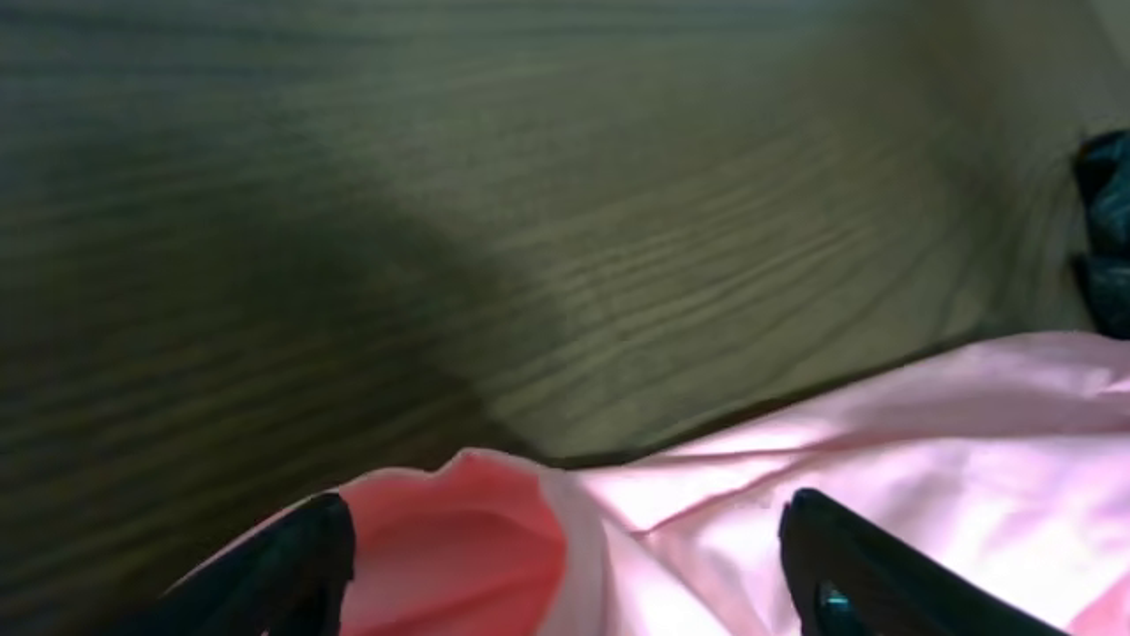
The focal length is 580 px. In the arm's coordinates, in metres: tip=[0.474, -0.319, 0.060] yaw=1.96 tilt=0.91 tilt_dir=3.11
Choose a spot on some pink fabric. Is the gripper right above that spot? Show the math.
Pink fabric: pixel (512, 548)
Where the gripper would land: (454, 522)
Gap right in the picture ≈ 0.016 m
Gap up in the picture ≈ -0.006 m
Picture right, in the arm's axes = (cos(yaw), sin(yaw)) = (cos(1.96), sin(1.96)) = (-0.379, 0.925)
Picture up, in the arm's axes = (-sin(yaw), cos(yaw)) = (-0.925, -0.379)
Move = gap right × picture right + gap up × picture up = 0.016 × (-0.379, 0.925) + (-0.006) × (-0.925, -0.379) = (-0.001, 0.017) m
Target = tip + move = (0.474, -0.319) + (-0.001, 0.017) = (0.473, -0.302) m
Length of the move = √((-0.001)² + 0.017²) = 0.017 m
Lined up (within 0.02 m)? 0.017 < 0.02, so yes
